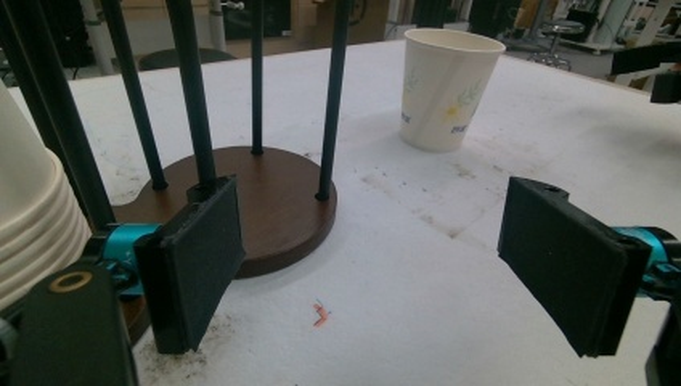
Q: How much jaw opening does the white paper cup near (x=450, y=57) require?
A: Around 0.057 m
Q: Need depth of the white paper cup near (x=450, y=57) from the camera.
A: Around 0.235 m
